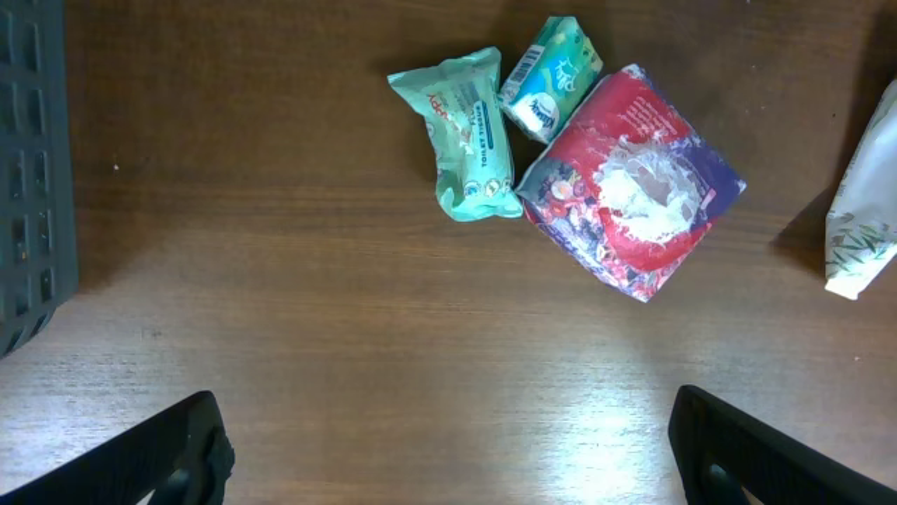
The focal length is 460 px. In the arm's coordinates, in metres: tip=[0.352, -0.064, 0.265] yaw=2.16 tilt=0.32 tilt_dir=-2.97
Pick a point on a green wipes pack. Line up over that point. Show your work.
Green wipes pack: at (450, 90)
Spot straight below the gripper: (401, 241)
Error right in the picture ≈ 0.033 m
Error up in the picture ≈ 0.109 m
Picture right, in the arm's axes = (cos(yaw), sin(yaw)) = (cos(2.16), sin(2.16)) = (-0.556, 0.831)
Picture up, in the arm's axes = (-sin(yaw), cos(yaw)) = (-0.831, -0.556)
Move = error right × picture right + error up × picture up = 0.033 × (-0.556, 0.831) + 0.109 × (-0.831, -0.556) = (-0.109, -0.033) m
Target = tip + move = (0.352, -0.064) + (-0.109, -0.033) = (0.243, -0.097) m
Distance to move = √((-0.109)² + (-0.033)²) = 0.114 m
Already lined up (within 0.02 m)? 0.114 ≥ 0.02, so no
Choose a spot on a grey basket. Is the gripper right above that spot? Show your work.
Grey basket: at (38, 254)
Spot straight below the gripper: (401, 241)
Error right in the picture ≈ -0.229 m
Error up in the picture ≈ 0.000 m
Picture right, in the arm's axes = (cos(yaw), sin(yaw)) = (cos(2.16), sin(2.16)) = (-0.556, 0.831)
Picture up, in the arm's axes = (-sin(yaw), cos(yaw)) = (-0.831, -0.556)
Move = error right × picture right + error up × picture up = -0.229 × (-0.556, 0.831) + 0.000 × (-0.831, -0.556) = (0.127, -0.190) m
Target = tip + move = (0.352, -0.064) + (0.127, -0.190) = (0.479, -0.254) m
Distance to move = √(0.127² + (-0.190)²) = 0.229 m
Lined up (within 0.02 m)? 0.229 ≥ 0.02, so no
